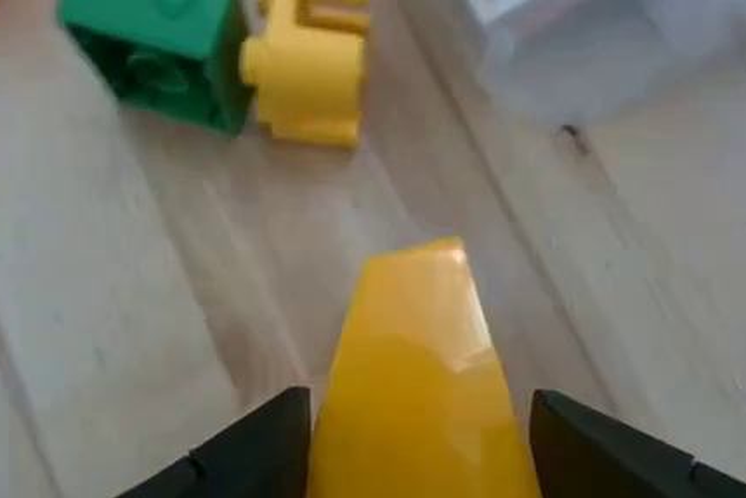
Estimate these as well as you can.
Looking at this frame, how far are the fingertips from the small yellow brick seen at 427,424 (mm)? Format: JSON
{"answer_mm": 8}
